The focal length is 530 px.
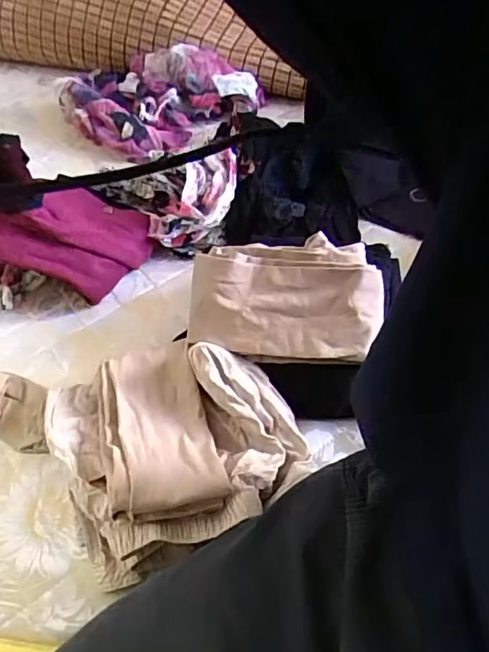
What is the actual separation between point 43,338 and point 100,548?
0.30 m

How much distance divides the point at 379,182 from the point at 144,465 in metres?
0.54

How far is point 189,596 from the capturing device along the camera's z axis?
1.492ft

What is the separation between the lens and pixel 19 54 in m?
1.11

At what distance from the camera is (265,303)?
1.900 feet

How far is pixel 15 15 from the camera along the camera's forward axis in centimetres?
104.9

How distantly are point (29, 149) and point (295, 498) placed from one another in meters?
0.80

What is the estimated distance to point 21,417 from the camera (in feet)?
2.09

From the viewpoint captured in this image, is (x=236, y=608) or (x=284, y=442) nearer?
(x=236, y=608)

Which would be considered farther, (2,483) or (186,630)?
(2,483)

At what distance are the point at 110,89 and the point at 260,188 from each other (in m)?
0.40

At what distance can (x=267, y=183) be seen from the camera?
0.78m

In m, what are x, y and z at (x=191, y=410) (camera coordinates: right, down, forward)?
(-0.058, 0.093, 0.579)

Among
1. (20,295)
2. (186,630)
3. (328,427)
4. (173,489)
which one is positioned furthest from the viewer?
(20,295)

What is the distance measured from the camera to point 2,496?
0.59 metres

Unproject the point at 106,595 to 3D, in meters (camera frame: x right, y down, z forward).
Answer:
(-0.137, 0.269, 0.519)

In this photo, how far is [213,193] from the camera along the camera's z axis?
75.8cm

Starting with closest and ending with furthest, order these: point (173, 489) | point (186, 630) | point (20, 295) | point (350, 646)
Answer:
point (350, 646)
point (186, 630)
point (173, 489)
point (20, 295)

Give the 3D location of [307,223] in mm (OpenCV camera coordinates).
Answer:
(88, -143, 740)

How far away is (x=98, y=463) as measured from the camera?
0.56m

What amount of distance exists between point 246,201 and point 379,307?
290mm

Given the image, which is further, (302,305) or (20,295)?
(20,295)

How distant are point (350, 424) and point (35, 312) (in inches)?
17.82
